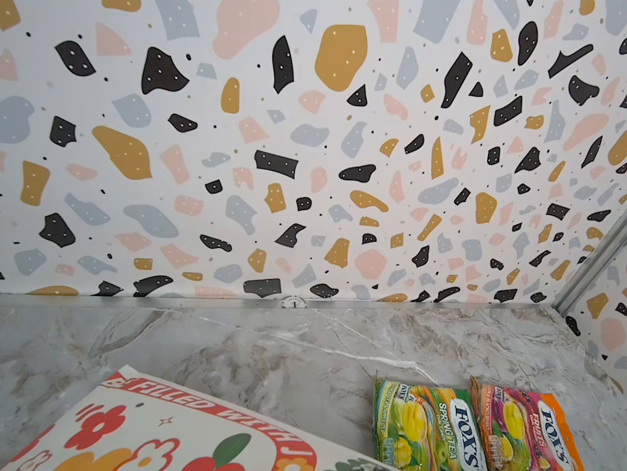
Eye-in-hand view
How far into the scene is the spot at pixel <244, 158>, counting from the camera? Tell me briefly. From the viewpoint of this photo, the spot at pixel <244, 158> is 0.472 meters away.
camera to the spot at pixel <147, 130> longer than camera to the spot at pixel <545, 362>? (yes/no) no
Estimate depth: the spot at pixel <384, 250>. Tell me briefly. The camera sees the spot at pixel <384, 250> at a depth of 0.591 meters.
